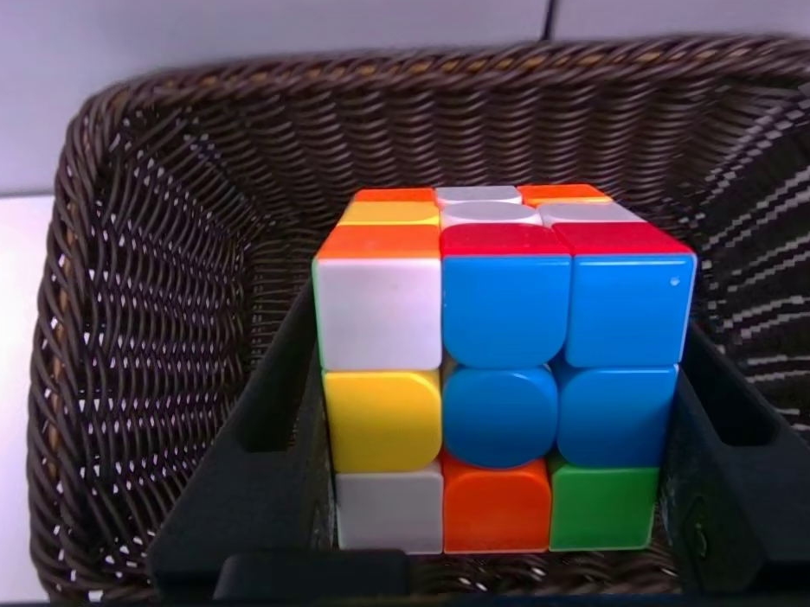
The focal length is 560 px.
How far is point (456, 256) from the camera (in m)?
0.087
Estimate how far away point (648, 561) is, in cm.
18.7
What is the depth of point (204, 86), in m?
0.214
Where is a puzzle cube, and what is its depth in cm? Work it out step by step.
Location: (504, 259)
Endpoints: (443, 296), (568, 296)
Size in the image = 568 - 443 = 125 px
Physical size ≈ 2.0 cm
Distance = focal length × physical size / size in the image = 560 × 2.0 / 125 = 9.0 cm
